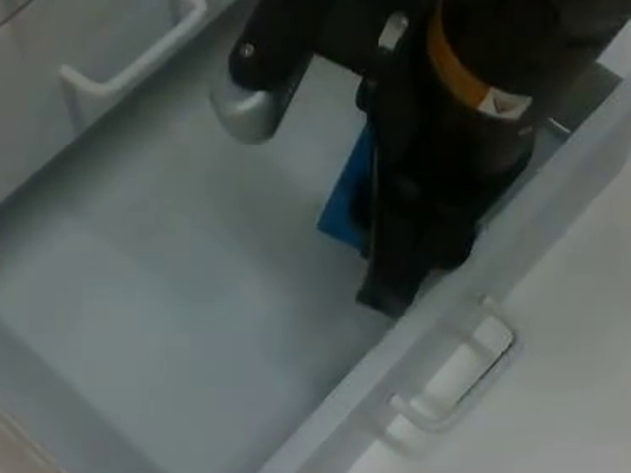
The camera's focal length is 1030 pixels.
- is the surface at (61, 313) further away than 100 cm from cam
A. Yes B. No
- B.
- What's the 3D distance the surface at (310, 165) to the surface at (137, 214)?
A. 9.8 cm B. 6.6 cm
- A.
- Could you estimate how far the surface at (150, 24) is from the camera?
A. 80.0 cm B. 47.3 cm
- B.
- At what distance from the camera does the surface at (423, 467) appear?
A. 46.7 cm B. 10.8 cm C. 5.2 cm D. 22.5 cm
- A.
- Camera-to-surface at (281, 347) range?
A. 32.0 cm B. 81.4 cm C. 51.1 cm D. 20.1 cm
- C.
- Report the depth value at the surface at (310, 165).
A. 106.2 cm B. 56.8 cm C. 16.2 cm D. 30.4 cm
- B.
